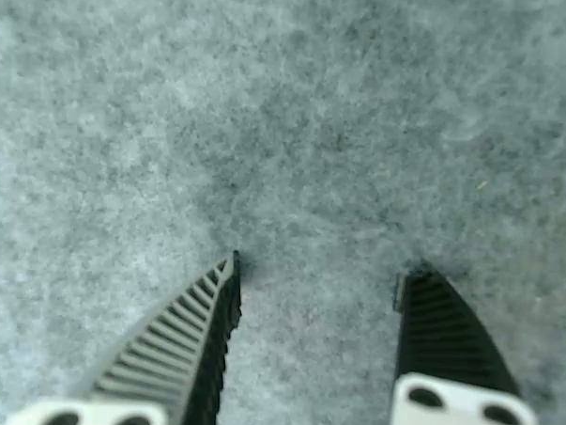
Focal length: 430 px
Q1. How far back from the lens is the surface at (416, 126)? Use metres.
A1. 0.107 metres

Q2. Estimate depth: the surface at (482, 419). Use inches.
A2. 2.8 inches

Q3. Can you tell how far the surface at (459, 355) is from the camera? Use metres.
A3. 0.087 metres

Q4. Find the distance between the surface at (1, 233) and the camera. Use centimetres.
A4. 10.8 centimetres

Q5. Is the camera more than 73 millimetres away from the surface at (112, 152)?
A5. yep

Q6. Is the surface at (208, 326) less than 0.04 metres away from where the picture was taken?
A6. nope

